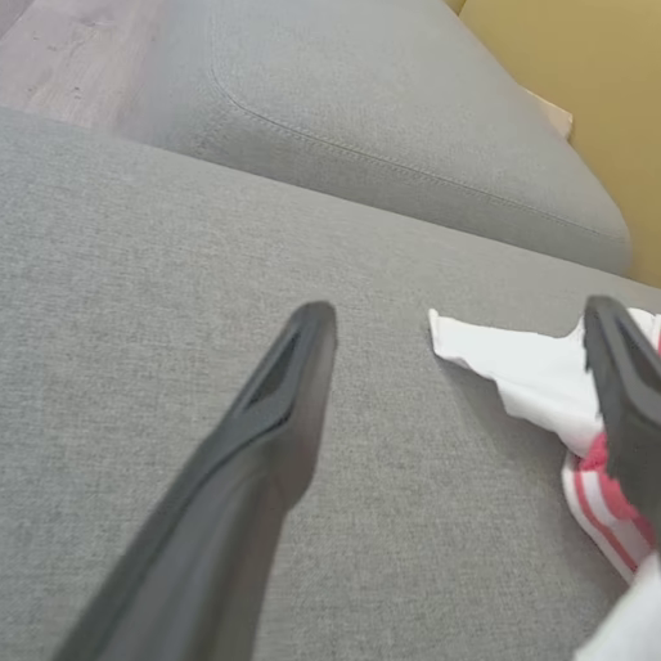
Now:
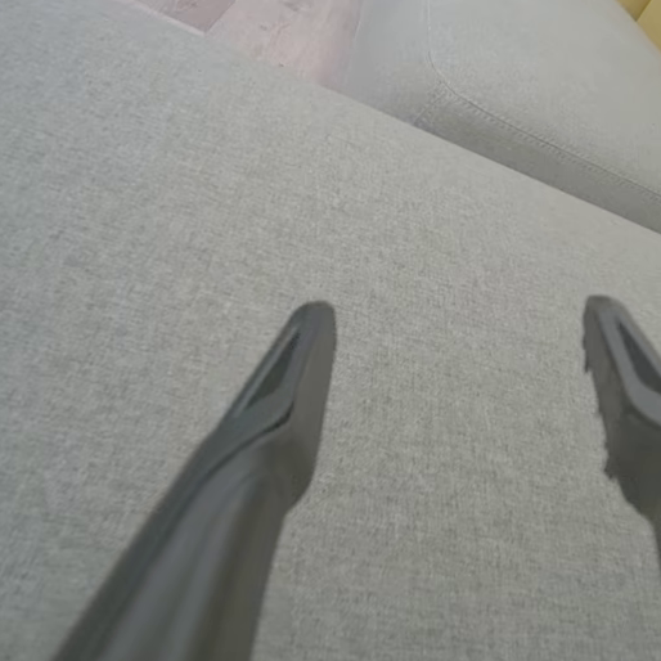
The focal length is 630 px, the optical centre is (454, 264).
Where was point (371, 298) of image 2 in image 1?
[53, 384]
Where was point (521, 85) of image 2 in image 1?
[317, 91]
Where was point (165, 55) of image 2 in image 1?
out of view
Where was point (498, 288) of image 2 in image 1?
[239, 337]
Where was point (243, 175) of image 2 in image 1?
out of view
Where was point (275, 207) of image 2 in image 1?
out of view
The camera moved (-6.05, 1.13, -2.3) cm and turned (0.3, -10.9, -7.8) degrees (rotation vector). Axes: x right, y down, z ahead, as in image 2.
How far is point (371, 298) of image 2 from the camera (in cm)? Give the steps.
Same point in image 1: (53, 384)
Lens distortion: small
Without the rotation = (53, 384) rotated by (-0.3, 10.9, 7.8) degrees = (193, 333)
Disparity in x = 193 - 371 = -178 px
Pixels from centre = 193 - 454 = -261 px
Depth = (focal length * move right - pixels from centre * move ahead) / disparity = (630 * (-6.05) - (-261) * (-2.3)) / (-178) = (-3811.5 - 600.3) / (-178) = -4411.8 / (-178) = 24.8 cm
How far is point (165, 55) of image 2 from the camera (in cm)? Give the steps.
Same point in image 1: out of view, so can't triangulate
Depth ~ 32.1 cm
